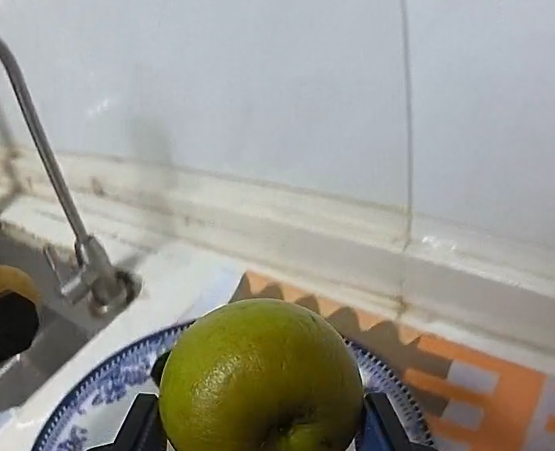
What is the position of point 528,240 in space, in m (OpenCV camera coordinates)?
(0.142, 0.006, 0.246)

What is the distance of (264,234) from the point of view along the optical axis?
349 millimetres

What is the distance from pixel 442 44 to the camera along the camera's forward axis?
217 millimetres

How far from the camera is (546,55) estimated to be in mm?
188

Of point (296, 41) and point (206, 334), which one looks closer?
point (206, 334)

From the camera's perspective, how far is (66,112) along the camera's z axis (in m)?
0.437

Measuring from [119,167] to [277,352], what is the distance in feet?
1.221

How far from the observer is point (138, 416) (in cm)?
10.0

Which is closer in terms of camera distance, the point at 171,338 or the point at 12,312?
the point at 12,312

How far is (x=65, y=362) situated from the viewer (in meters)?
0.325

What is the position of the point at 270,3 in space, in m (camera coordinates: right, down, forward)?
(-0.003, -0.128, 0.256)

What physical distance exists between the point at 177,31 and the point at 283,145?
107 mm

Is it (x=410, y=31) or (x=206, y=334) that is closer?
(x=206, y=334)

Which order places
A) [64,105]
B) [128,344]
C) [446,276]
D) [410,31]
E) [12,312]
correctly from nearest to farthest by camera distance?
[12,312]
[410,31]
[446,276]
[128,344]
[64,105]

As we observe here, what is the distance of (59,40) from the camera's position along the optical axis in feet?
1.235

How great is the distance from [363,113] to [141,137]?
0.206m

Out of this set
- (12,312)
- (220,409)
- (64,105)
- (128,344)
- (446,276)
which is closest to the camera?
(220,409)

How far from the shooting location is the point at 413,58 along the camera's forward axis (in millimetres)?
230

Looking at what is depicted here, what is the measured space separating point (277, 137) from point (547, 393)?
227 mm

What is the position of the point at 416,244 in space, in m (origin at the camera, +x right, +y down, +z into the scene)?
(0.085, 0.011, 0.288)

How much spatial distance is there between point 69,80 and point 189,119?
148 mm

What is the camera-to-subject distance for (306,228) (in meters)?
0.323

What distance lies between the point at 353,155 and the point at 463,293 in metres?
0.106
